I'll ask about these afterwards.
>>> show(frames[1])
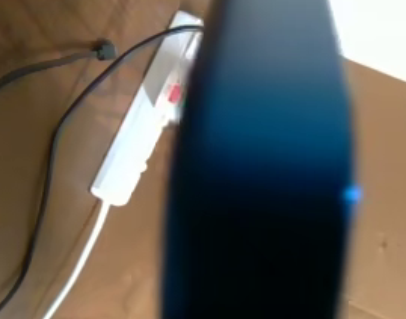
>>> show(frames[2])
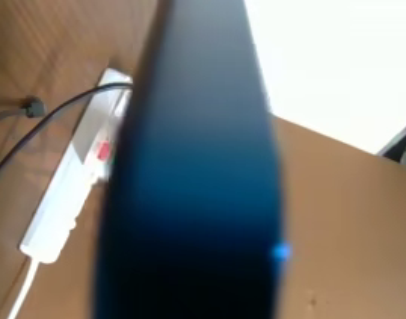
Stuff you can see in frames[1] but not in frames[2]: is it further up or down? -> down
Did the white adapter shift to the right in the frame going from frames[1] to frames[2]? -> no
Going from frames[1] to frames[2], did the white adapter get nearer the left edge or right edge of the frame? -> left edge
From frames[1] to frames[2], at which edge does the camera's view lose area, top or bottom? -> bottom
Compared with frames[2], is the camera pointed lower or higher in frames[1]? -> lower
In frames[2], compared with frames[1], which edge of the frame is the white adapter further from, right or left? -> right
